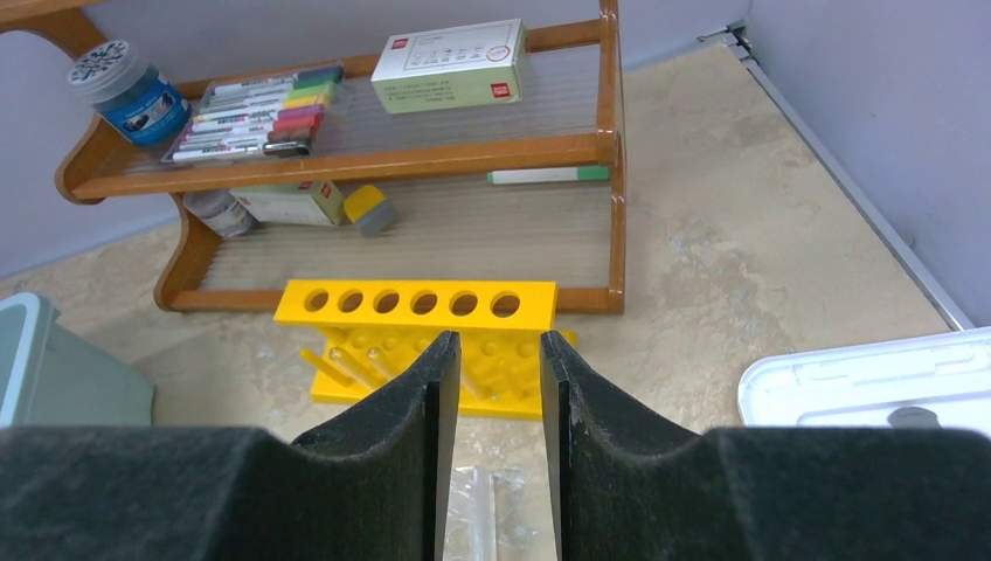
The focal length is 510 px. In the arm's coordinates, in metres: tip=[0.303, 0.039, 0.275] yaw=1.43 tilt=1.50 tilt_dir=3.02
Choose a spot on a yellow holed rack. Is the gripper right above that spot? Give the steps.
Yellow holed rack: at (380, 318)
Going straight down, the gripper lands at: (598, 510)
Error right in the image ≈ -0.140 m
Error up in the image ≈ 0.125 m
Image right, in the arm's axes = (cos(yaw), sin(yaw)) = (cos(1.43), sin(1.43)) = (0.140, 0.990)
Image up, in the arm's axes = (-sin(yaw), cos(yaw)) = (-0.990, 0.140)
Move = error right × image right + error up × image up = -0.140 × (0.140, 0.990) + 0.125 × (-0.990, 0.140) = (-0.143, -0.121) m
Target = tip + move = (0.303, 0.039) + (-0.143, -0.121) = (0.160, -0.082) m
Length of the move = √((-0.143)² + (-0.121)²) = 0.187 m
Lined up (within 0.02 m)? 0.187 ≥ 0.02, so no
